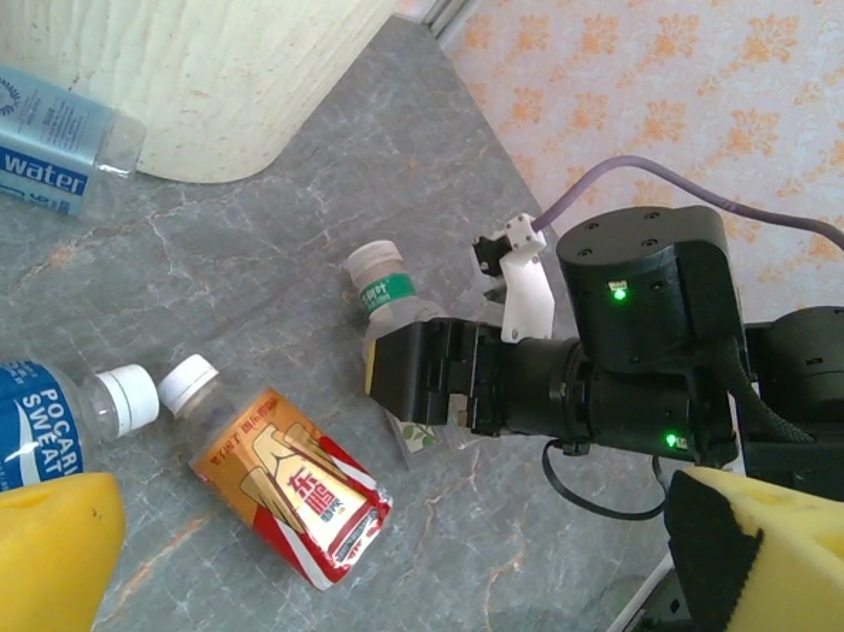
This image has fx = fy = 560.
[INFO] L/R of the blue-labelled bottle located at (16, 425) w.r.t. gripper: left
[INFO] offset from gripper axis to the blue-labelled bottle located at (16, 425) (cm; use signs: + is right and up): [-14.0, -6.3]
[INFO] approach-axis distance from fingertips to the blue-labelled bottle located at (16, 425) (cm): 9.3
